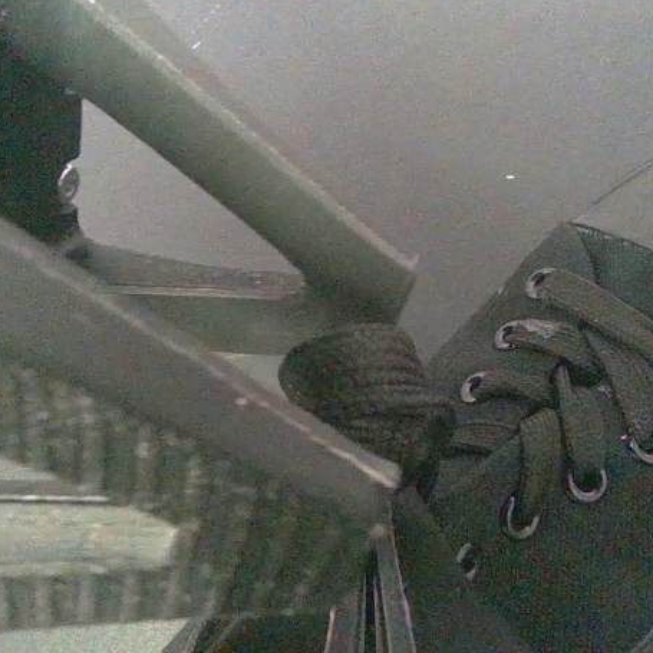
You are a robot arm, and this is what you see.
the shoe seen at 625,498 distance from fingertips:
5.8 centimeters
